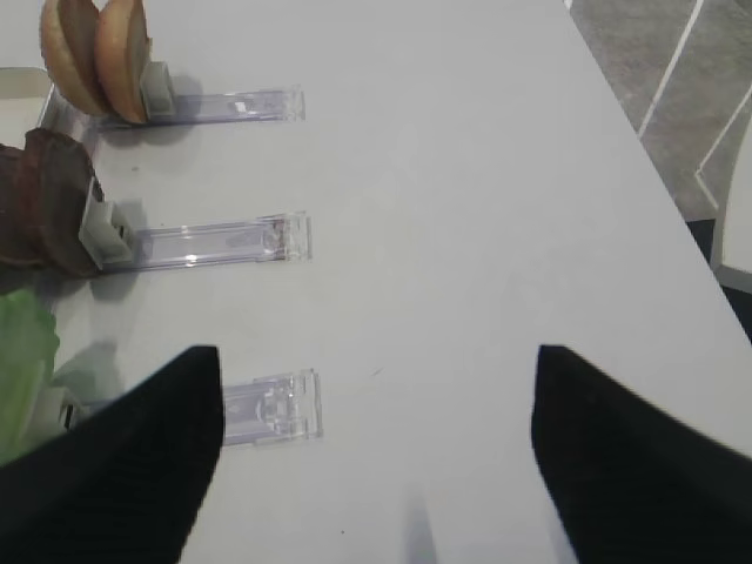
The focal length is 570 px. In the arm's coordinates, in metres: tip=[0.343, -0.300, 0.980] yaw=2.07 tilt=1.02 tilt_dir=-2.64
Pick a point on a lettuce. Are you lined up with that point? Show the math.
Lettuce: pixel (22, 364)
Going straight down, the gripper lands at: (380, 562)
Error right in the image ≈ -0.171 m
Error up in the image ≈ 0.075 m
Image right, in the arm's axes = (cos(yaw), sin(yaw)) = (cos(2.07), sin(2.07)) = (-0.479, 0.878)
Image up, in the arm's axes = (-sin(yaw), cos(yaw)) = (-0.878, -0.479)
Move = error right × image right + error up × image up = -0.171 × (-0.479, 0.878) + 0.075 × (-0.878, -0.479) = (0.016, -0.186) m
Goal = tip + move = (0.343, -0.300) + (0.016, -0.186) = (0.359, -0.486) m
Distance to move = √(0.016² + (-0.186)²) = 0.187 m
Lined up (within 0.02 m)? 0.187 ≥ 0.02, so no
